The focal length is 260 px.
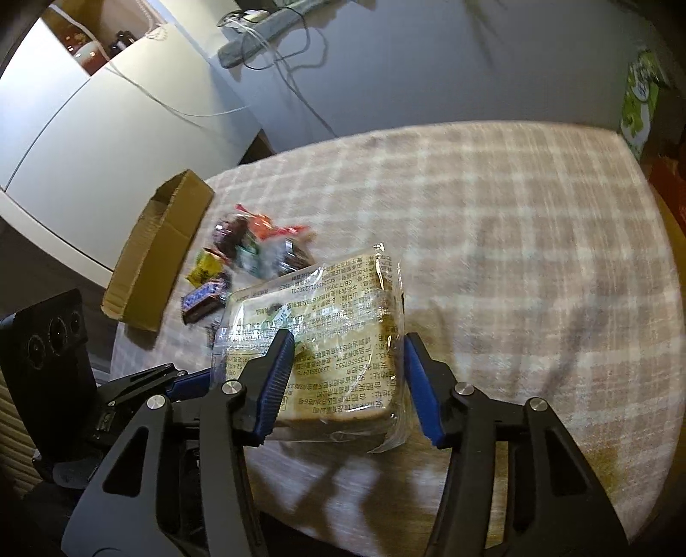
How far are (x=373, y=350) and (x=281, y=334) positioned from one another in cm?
4.3

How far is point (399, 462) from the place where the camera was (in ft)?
0.451

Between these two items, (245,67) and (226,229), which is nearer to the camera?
(226,229)

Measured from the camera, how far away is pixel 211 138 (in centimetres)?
59.8

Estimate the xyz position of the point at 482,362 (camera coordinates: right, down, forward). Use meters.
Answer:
(0.096, 0.059, 0.156)

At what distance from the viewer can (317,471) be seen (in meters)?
0.155

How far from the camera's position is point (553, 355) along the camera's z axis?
13.1cm

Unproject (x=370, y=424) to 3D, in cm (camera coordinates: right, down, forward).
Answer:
(1.2, 6.5, 10.3)

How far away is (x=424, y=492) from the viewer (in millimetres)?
121

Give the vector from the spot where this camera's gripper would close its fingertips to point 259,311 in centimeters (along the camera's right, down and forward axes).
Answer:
(-5.1, -1.5, 2.6)

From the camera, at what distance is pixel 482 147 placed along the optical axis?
216 mm

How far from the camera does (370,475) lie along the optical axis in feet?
0.459

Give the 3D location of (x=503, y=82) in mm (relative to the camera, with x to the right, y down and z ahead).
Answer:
(394, -472, 424)

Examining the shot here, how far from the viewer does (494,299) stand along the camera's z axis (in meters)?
0.168

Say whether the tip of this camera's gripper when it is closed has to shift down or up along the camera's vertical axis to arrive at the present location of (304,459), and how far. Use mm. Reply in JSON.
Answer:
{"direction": "down", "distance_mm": 101}

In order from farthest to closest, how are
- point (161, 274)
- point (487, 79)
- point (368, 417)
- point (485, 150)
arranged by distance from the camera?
point (487, 79)
point (161, 274)
point (485, 150)
point (368, 417)

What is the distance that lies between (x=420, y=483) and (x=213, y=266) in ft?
1.000

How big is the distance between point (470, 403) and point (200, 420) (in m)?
0.081

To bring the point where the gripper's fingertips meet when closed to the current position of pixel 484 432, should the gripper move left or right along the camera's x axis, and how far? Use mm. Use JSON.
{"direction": "right", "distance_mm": 38}

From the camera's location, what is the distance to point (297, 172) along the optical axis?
1.037ft

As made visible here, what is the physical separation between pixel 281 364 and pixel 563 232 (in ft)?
0.732

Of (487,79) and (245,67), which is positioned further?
(245,67)

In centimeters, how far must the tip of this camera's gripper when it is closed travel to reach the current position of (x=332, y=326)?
1.3

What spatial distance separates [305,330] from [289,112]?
2.550ft

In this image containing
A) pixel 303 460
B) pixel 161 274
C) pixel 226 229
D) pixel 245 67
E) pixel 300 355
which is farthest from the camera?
pixel 245 67

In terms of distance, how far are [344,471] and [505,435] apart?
13.2cm

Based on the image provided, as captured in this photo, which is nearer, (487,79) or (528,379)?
(528,379)
